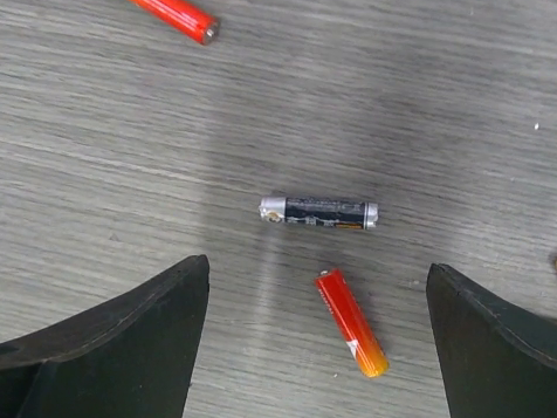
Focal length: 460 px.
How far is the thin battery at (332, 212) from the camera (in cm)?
16.4
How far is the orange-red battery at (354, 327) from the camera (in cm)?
16.9
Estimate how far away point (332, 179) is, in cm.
17.0
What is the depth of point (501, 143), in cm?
16.3
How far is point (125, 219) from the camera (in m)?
0.18
